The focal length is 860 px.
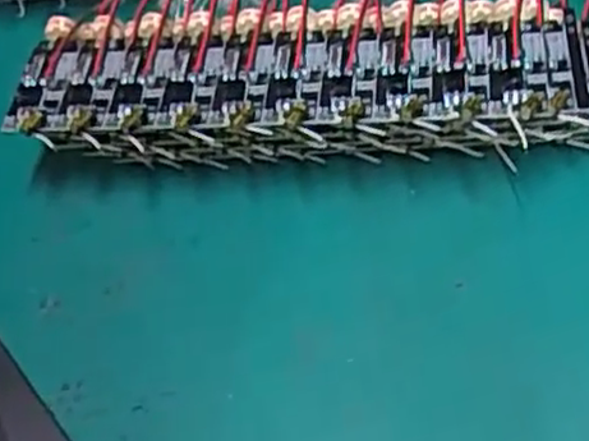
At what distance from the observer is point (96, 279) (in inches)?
9.73

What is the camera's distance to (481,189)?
0.248 m

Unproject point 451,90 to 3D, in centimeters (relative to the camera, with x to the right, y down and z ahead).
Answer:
(4.3, -3.6, 23.5)

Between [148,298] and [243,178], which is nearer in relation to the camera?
[148,298]

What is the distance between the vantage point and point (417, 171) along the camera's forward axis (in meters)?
0.260

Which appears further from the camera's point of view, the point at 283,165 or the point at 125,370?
the point at 283,165

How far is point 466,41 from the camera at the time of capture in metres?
0.246

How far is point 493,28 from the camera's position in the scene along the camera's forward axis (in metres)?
0.249

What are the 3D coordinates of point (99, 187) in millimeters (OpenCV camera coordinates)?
(-61, -10, 272)

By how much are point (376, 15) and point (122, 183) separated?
9.4 cm

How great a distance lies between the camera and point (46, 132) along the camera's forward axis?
25.4cm

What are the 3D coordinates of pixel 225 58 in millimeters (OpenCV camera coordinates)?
(-21, -49, 259)

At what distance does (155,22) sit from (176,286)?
8.5 centimetres

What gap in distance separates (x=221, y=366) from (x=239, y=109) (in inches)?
2.79

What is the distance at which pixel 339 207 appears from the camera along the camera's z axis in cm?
25.6

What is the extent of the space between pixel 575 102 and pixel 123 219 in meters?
0.135

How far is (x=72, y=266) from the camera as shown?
0.251 m

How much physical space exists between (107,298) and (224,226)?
3.9cm

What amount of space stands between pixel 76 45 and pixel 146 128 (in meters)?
0.044

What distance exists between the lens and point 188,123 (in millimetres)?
246
